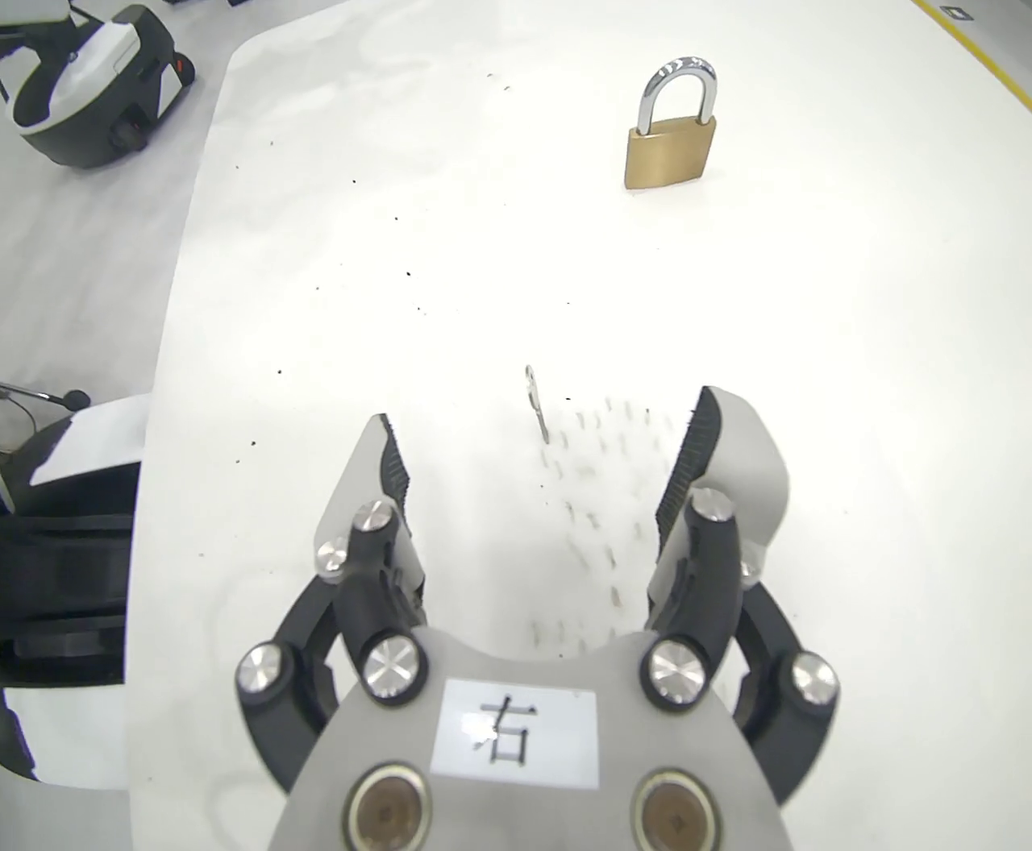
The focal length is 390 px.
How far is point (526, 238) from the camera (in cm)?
21.7
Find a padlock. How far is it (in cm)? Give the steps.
Pixel: (667, 151)
Endpoints: (667, 185), (678, 59)
Apparent size = √((678 - 667)² + (185 - 59)²) = 126 px
True size ≈ 5.9 cm
Depth = focal length × true size / apparent size = 390 × 5.9 / 126 = 18.3 cm
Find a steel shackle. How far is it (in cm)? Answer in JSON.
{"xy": [682, 66], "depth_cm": 16.2}
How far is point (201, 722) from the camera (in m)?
0.154
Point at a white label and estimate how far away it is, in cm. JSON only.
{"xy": [496, 731], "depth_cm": 4.9}
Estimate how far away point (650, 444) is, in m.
0.163
